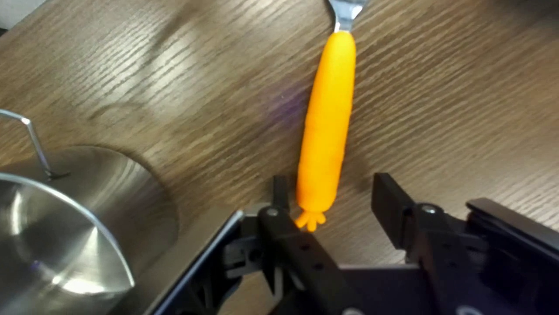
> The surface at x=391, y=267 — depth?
~9.4 centimetres
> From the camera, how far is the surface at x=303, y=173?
~16.8 centimetres
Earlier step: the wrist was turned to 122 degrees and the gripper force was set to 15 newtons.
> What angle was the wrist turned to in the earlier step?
122 degrees
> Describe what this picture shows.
A black gripper is over a dark wooden table, near a utensil with an orange carrot-like handle and a shiny metal container.
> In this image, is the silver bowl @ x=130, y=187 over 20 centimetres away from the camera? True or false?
false
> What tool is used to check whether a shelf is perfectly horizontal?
A spirit level
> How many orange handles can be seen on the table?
There is one orange handle.
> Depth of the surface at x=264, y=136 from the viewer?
~17.1 centimetres
